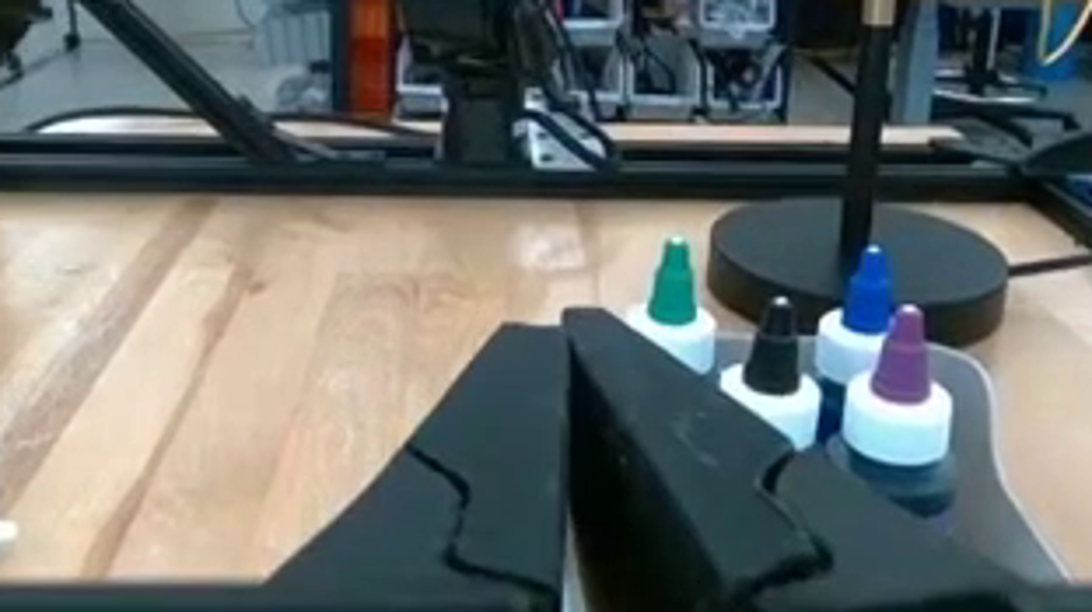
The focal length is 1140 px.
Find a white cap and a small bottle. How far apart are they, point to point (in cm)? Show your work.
White cap: pixel (890, 431), depth ≈ 30.0 cm
Small bottle: pixel (768, 375), depth ≈ 30.8 cm
Offset in the image plane ≈ 3.4 cm
Depth offset = 30.8 − 30.0 = 0.8 cm
Total distance = √(offset in the image plane² + depth offset²) = √(3.4² + 0.8²) = 3.5 cm
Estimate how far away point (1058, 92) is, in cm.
368.2
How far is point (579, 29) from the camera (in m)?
2.196
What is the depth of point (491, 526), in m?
0.064
